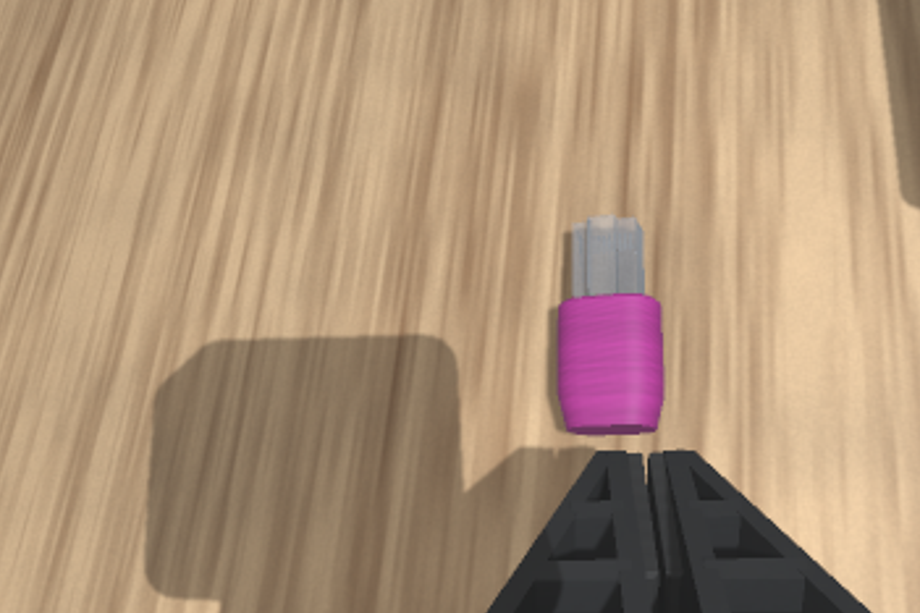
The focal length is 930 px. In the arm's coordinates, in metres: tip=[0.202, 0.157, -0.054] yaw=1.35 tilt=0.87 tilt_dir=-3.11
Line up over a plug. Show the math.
Plug: pixel (609, 334)
Spot straight below the gripper: (698, 531)
Offset right in the image ≈ -0.011 m
Offset up in the image ≈ 0.031 m
Image right, in the arm's axes = (cos(yaw), sin(yaw)) = (cos(1.35), sin(1.35)) = (0.219, 0.976)
Image up, in the arm's axes = (-sin(yaw), cos(yaw)) = (-0.976, 0.219)
Move = offset right × image right + offset up × image up = -0.011 × (0.219, 0.976) + 0.031 × (-0.976, 0.219) = (-0.033, -0.004) m
Goal = tip + move = (0.202, 0.157) + (-0.033, -0.004) = (0.169, 0.153) m
Length of the move = √((-0.033)² + (-0.004)²) = 0.033 m
Lined up before the move (within 0.02 m)? 0.033 ≥ 0.02, so no
